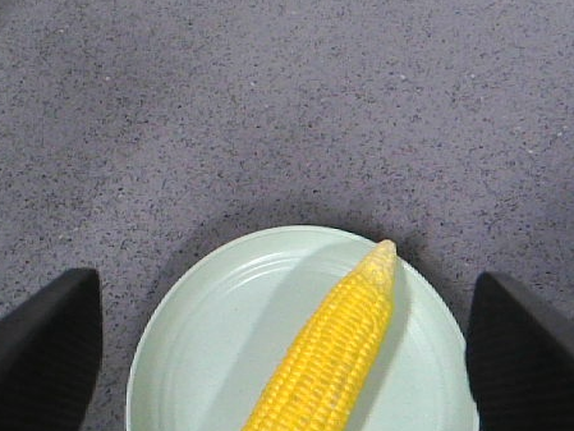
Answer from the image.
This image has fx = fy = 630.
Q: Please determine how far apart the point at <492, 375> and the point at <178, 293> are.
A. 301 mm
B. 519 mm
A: A
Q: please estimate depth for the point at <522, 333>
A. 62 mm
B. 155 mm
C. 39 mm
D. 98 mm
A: D
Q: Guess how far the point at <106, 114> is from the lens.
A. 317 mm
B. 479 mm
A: B
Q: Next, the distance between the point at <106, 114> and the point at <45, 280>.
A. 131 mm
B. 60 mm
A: A
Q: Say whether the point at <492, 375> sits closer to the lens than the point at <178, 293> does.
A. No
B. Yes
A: B
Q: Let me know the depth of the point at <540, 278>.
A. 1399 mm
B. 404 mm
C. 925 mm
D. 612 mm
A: B
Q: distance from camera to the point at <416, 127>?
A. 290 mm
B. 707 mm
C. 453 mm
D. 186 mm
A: C
